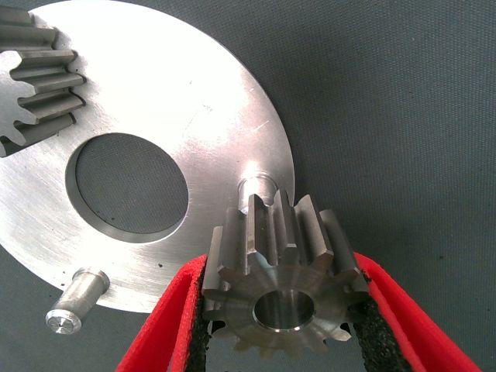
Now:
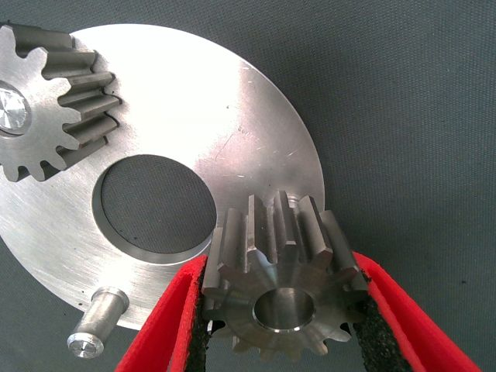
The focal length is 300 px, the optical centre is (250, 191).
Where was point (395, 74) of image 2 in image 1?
[361, 44]
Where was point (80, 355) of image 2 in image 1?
[58, 331]
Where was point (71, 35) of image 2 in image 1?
[30, 12]
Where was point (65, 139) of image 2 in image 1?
[21, 114]
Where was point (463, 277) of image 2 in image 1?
[442, 253]
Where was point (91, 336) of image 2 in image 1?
[69, 313]
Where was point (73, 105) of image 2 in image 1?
[28, 79]
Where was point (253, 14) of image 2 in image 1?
out of view
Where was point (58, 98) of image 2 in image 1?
[10, 72]
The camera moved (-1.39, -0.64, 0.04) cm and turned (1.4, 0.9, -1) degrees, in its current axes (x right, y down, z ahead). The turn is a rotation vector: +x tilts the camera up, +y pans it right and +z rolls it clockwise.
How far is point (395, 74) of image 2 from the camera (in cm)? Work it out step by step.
Match in image 1: (361, 44)
Lens distortion: small
Without the rotation = (361, 44) rotated by (-1.4, -0.9, 1) degrees = (357, 56)
Shift in x = 357 - 395 = -38 px
Pixels from centre = 357 - 250 = 107 px
Depth = (focal length * move right - pixels from centre * move ahead) / shift = (300 * (-1.39) - 107 * 0.04) / (-38) = (-417 - 4.28) / (-38) = -421.28 / (-38) = 11.1 cm
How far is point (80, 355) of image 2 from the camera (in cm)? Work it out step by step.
Match in image 1: (58, 331)
Lens distortion: small
Without the rotation = (58, 331) rotated by (-1.4, -0.9, 1) degrees = (46, 338)
Shift in x = 46 - 80 = -34 px
Pixels from centre = 46 - 250 = -204 px
Depth = (focal length * move right - pixels from centre * move ahead) / shift = (300 * (-1.39) - (-204) * 0.04) / (-34) = (-417 - (-8.16)) / (-34) = -408.84 / (-34) = 12.0 cm
